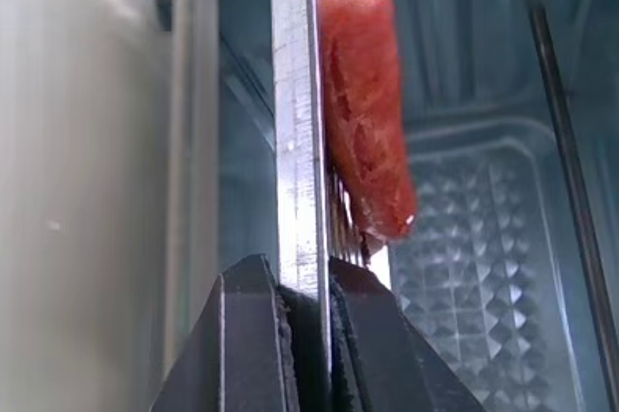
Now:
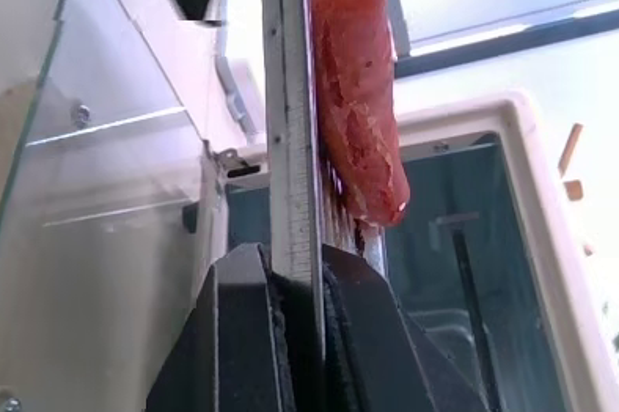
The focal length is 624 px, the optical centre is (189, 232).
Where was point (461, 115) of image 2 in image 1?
out of view
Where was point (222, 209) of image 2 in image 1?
out of view
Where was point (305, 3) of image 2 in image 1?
moved
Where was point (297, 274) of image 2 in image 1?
on the gripper
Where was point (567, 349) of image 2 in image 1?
out of view
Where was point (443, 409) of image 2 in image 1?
on the gripper
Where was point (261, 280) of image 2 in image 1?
on the gripper
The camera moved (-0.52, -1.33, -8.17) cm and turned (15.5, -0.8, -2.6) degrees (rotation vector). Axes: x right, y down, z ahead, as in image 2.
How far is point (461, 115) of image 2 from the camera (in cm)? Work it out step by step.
In image 1: out of view, so can't triangulate
Depth ≈ 30.6 cm
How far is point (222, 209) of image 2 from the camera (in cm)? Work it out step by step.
In image 1: out of view, so can't triangulate
Depth ≈ 33.2 cm
